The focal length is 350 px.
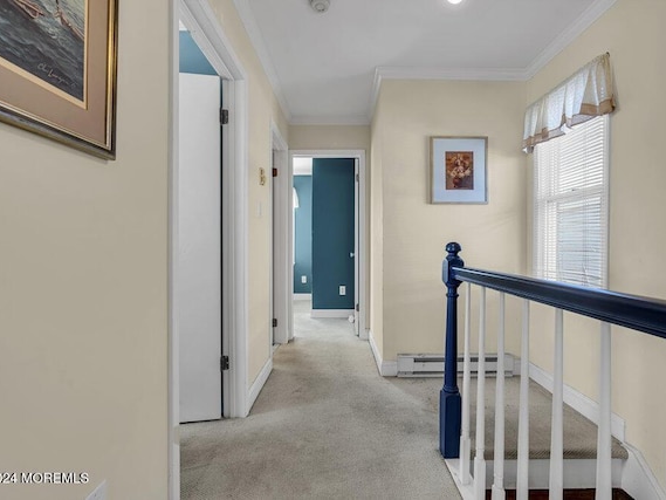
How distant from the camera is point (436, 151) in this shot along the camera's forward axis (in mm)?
2846

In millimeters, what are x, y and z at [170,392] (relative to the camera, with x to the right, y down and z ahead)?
(-573, 505, 1261)

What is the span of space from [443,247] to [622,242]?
1228mm

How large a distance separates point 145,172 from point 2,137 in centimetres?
47

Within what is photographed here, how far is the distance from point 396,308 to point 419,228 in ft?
2.26

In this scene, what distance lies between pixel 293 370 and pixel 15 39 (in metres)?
2.80

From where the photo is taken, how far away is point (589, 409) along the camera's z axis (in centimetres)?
206

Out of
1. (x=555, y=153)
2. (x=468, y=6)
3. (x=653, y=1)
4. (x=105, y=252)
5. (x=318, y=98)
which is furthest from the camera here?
(x=318, y=98)

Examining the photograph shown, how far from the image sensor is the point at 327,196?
517 centimetres

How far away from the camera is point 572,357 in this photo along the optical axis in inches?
86.2

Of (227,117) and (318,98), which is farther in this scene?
(318,98)

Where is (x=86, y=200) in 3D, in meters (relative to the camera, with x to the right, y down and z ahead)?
(-0.58, -0.12, 0.85)

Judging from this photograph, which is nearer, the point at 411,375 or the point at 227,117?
the point at 227,117

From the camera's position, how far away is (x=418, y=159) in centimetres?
287

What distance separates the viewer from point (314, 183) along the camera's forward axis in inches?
202

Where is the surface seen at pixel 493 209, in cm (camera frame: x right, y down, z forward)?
(133, -34, 284)

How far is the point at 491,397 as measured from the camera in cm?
229

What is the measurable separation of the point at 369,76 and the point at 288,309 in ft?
8.32

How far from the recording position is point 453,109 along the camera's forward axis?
2.85m

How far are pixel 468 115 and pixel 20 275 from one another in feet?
9.82

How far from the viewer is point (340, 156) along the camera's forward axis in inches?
157

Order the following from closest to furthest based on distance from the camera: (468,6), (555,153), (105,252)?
(105,252)
(468,6)
(555,153)
